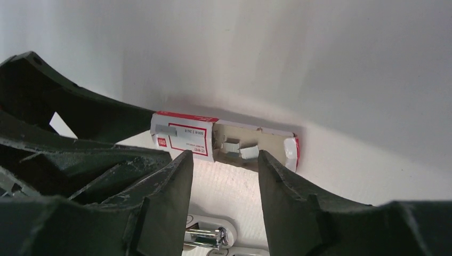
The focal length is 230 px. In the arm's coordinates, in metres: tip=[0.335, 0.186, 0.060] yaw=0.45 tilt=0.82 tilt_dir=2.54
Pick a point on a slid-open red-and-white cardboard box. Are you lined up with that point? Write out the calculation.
Slid-open red-and-white cardboard box: at (225, 141)
Going straight down, the gripper lands at: (252, 138)
Gap right in the picture ≈ -0.025 m
Gap up in the picture ≈ -0.005 m
Picture right, in the arm's axes = (cos(yaw), sin(yaw)) = (cos(0.45), sin(0.45)) = (0.900, 0.435)
Picture up, in the arm's axes = (-sin(yaw), cos(yaw)) = (-0.435, 0.900)
Move = gap right × picture right + gap up × picture up = -0.025 × (0.900, 0.435) + (-0.005) × (-0.435, 0.900) = (-0.020, -0.015) m
New position = tip + move = (0.335, 0.186) + (-0.020, -0.015) = (0.315, 0.171) m
Length of the move = √((-0.020)² + (-0.015)²) = 0.025 m
Lined up (within 0.02 m)? 0.025 ≥ 0.02, so no
